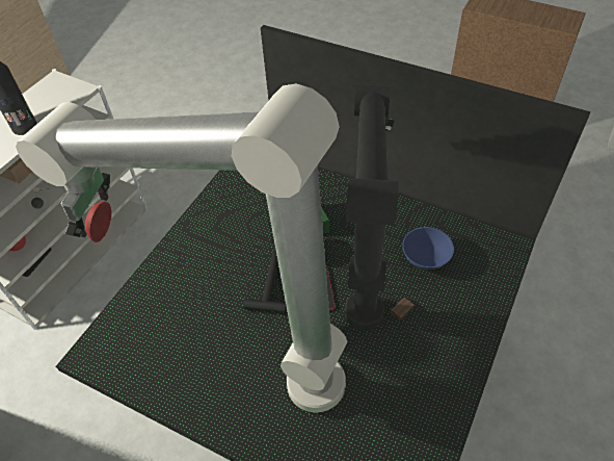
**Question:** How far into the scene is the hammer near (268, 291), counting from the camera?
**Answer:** around 5.0 feet

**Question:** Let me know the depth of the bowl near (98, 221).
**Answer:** around 4.3 feet

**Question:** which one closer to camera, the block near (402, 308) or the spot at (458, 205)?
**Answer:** the block near (402, 308)

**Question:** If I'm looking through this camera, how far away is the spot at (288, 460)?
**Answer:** around 4.2 feet

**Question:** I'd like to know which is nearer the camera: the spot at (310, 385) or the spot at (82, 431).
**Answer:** the spot at (310, 385)

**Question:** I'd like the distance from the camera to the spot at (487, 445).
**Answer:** around 6.6 feet

